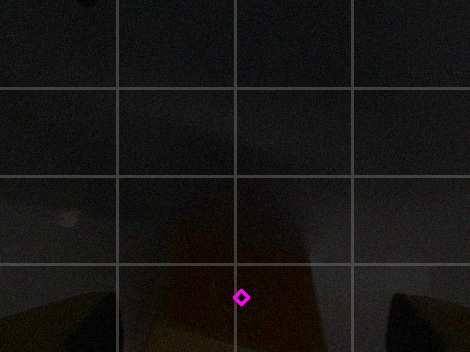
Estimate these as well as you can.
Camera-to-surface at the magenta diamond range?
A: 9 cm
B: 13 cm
A

